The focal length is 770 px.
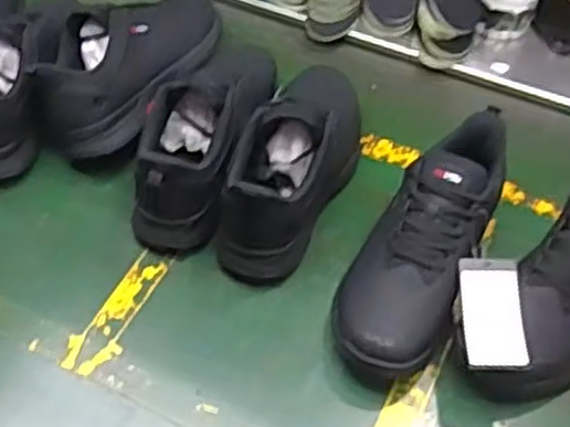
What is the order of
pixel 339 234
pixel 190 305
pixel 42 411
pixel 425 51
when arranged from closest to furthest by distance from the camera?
pixel 42 411
pixel 190 305
pixel 339 234
pixel 425 51

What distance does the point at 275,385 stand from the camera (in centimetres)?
76.6

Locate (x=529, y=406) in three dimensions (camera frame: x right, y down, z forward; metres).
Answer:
(0.235, 0.187, 0.771)

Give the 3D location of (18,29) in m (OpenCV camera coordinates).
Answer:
(-0.313, -0.217, 0.884)

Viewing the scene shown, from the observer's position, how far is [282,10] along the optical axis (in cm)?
111.1

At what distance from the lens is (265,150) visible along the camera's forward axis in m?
0.846

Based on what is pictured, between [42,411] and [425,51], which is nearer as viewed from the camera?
[42,411]

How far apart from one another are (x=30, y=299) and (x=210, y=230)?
0.677ft

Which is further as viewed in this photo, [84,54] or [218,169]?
[84,54]

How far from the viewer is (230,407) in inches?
29.35

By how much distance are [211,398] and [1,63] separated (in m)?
0.466

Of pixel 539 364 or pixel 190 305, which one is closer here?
pixel 539 364

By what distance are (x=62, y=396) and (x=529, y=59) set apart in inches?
31.40

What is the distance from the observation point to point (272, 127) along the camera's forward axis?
33.01 inches

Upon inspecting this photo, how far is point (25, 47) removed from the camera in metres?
0.872

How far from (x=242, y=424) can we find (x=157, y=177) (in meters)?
0.251

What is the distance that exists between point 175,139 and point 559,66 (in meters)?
0.581

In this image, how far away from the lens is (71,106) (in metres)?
0.860

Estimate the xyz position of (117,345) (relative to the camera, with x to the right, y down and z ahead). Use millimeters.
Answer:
(-170, 135, 780)

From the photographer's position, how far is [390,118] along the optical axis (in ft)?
3.410

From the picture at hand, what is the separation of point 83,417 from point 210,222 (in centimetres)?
24.6

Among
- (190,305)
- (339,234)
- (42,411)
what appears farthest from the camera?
(339,234)

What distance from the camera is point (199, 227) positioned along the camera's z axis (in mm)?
847
